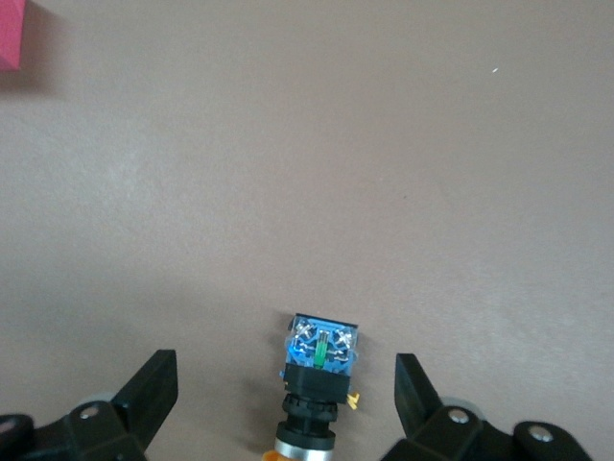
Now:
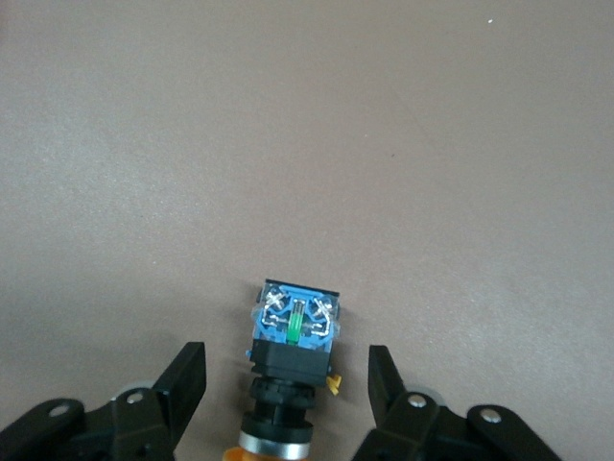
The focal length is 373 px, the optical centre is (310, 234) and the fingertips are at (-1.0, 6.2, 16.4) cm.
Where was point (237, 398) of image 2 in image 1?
[271, 410]
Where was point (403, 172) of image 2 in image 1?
[414, 212]
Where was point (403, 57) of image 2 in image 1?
[414, 106]
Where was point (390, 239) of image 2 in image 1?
[402, 272]
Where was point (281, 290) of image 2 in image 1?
[309, 322]
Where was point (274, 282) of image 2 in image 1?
[303, 316]
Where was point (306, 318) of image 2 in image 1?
[330, 346]
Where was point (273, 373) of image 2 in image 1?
[303, 392]
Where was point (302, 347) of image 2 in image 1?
[327, 370]
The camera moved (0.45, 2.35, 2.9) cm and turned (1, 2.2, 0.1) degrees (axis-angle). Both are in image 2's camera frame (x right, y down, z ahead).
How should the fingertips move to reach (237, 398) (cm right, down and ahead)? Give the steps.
Same point in image 1: (271, 410)
Lens distortion: small
Without the rotation = (271, 410) rotated by (-1, -2.2, -0.1) degrees = (256, 419)
Shift in y = 419 - 398 = 21 px
Pixels from centre = 419 - 234 = 185 px
Depth = (focal length * move down - pixels from centre * move ahead) / shift = (373 * 2.35 - 185 * 2.9) / 21 = (876.55 - 536.5) / 21 = 340.05 / 21 = 16.2 cm
Right of the camera = (x - centre x) * depth / focal length = (237 - 310) * 16.2 / 373 = -3.2 cm
Down from the camera = (y - centre y) * depth / focal length = (398 - 234) * 16.2 / 373 = 7.1 cm
From the fingertips = (right, down, depth) - fingertips = (-3.2, 7.1, 16.2) - (-1.0, 6.2, 16.4) = (-2.2, 0.9, -0.2) cm
Between the fingers? maybe
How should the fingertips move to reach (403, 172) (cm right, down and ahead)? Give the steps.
Same point in image 1: (414, 212)
Lens distortion: small
Without the rotation = (414, 212) rotated by (-1, -2.2, -0.1) degrees = (399, 219)
Shift in y = 219 - 172 = 47 px
Pixels from centre = 219 - 234 = -15 px
Depth = (focal length * move down - pixels from centre * move ahead) / shift = (373 * 2.35 - (-15) * 2.9) / 47 = (876.55 - (-43.5)) / 47 = 920.05 / 47 = 19.6 cm
Right of the camera = (x - centre x) * depth / focal length = (403 - 310) * 19.6 / 373 = 4.9 cm
Down from the camera = (y - centre y) * depth / focal length = (172 - 234) * 19.6 / 373 = -3.3 cm
From the fingertips = (right, down, depth) - fingertips = (4.9, -3.3, 19.6) - (-1.0, 6.2, 16.4) = (5.9, -9.5, 3.2) cm
Between the fingers? no
